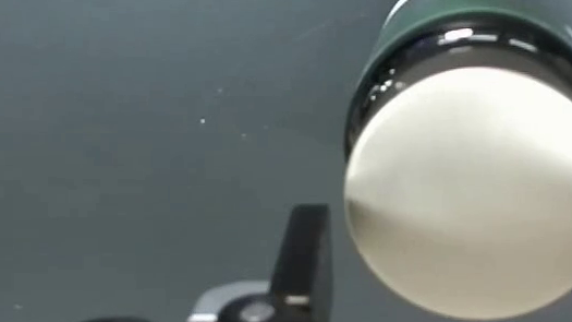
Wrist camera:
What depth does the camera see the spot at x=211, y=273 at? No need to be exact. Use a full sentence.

Looking through the camera, the spot at x=211, y=273 is about 0.32 m away.

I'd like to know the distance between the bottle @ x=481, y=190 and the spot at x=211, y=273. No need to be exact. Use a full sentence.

The estimated distance from the spot at x=211, y=273 to the bottle @ x=481, y=190 is 0.18 m.

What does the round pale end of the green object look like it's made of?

It looks like it is made of smooth, brushed metal.

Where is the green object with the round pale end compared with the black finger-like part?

It is up and to the right of the black finger-like part.

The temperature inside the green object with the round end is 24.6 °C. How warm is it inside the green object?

24.6 °C

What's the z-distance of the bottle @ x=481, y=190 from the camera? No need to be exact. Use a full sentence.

In this image, the depth of the bottle @ x=481, y=190 is roughly 0.16 m.

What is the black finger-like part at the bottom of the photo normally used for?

It is normally used for gripping and holding objects.

